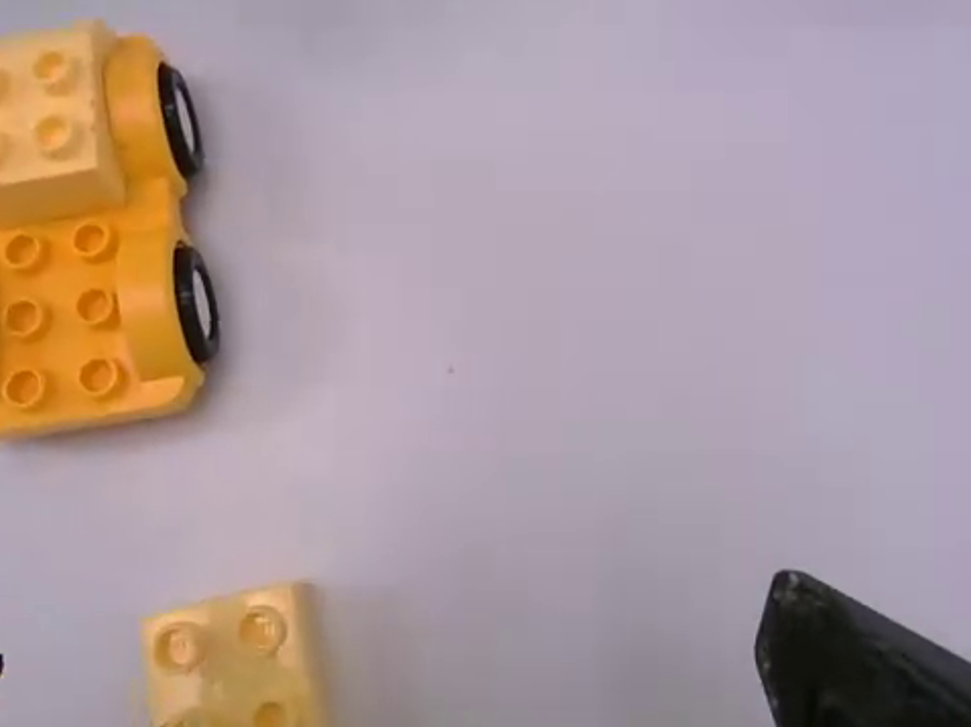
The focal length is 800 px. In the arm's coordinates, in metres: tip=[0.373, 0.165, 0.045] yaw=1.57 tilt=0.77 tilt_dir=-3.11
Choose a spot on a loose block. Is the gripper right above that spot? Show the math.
Loose block: at (240, 709)
Going straight down, the gripper lands at: (390, 608)
Error right in the image ≈ -0.028 m
Error up in the image ≈ -0.018 m
Image right, in the arm's axes = (cos(yaw), sin(yaw)) = (cos(1.57), sin(1.57)) = (0.001, 1.000)
Image up, in the arm's axes = (-sin(yaw), cos(yaw)) = (-1.000, 0.001)
Move = error right * image right + error up * image up = -0.028 * (0.001, 1.000) + (-0.018) * (-1.000, 0.001) = (0.018, -0.028) m
Target = tip + move = (0.373, 0.165) + (0.018, -0.028) = (0.391, 0.137) m
Distance to move = sqrt(0.018^2 + (-0.028)^2) = 0.033 m
Lined up (within 0.02 m)? 0.033 >= 0.02, so no
